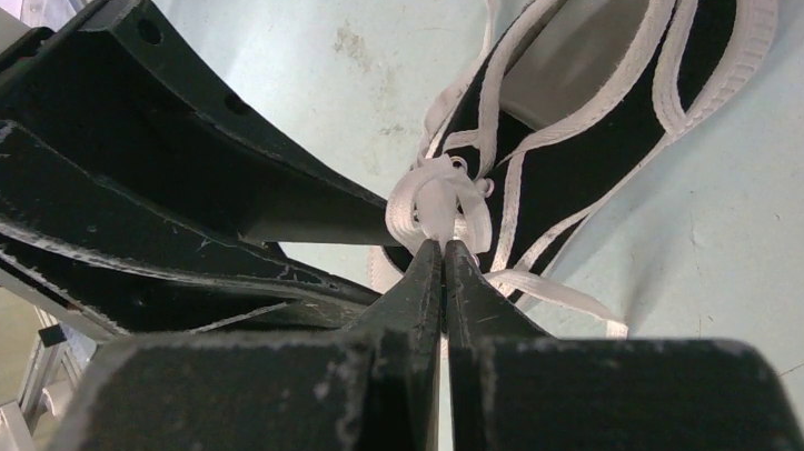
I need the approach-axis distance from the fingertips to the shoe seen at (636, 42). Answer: Roughly 38 mm.
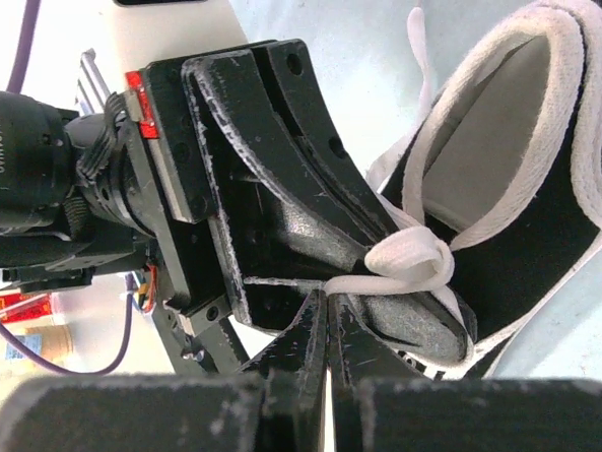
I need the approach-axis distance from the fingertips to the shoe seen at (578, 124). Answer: Roughly 9 mm.
